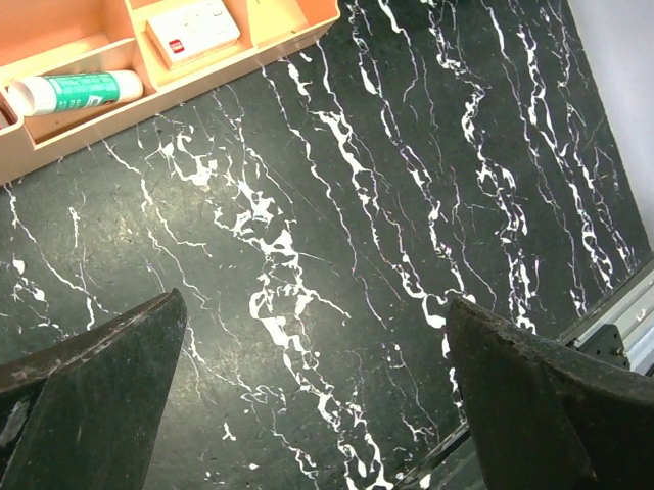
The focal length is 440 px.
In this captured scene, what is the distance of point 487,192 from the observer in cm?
47.4

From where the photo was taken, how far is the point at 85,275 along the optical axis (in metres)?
0.292

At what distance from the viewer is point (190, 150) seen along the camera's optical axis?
1.086ft

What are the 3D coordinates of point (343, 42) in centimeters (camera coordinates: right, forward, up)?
(1.5, 40.2, 18.4)

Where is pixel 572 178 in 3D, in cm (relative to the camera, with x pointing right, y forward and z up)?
(30.1, 54.3, 8.2)

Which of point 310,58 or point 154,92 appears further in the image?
point 310,58

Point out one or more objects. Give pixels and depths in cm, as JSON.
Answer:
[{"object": "black white-veined tabletop", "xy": [334, 204], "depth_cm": 38.5}]

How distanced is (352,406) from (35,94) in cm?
31.9

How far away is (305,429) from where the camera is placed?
1.176 ft

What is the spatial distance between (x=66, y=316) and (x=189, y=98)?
177 mm

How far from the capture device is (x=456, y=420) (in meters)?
0.433

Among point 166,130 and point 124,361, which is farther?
point 166,130

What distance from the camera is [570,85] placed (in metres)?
0.554

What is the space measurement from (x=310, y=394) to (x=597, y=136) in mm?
496

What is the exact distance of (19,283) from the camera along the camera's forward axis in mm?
274

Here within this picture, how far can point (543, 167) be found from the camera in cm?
51.9

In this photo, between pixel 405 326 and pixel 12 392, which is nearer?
pixel 12 392

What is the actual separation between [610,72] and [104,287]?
64.9 cm
